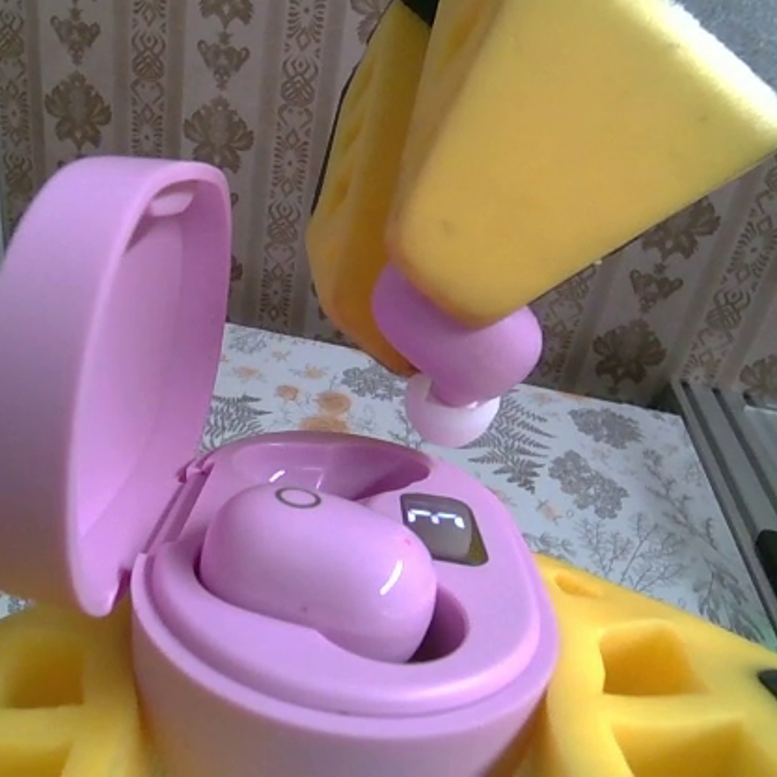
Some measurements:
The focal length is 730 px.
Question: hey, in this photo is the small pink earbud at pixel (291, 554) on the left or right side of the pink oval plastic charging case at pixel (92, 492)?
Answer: Right.

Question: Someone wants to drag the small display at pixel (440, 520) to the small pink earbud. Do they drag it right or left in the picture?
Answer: Left.

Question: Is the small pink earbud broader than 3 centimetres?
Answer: Nope.

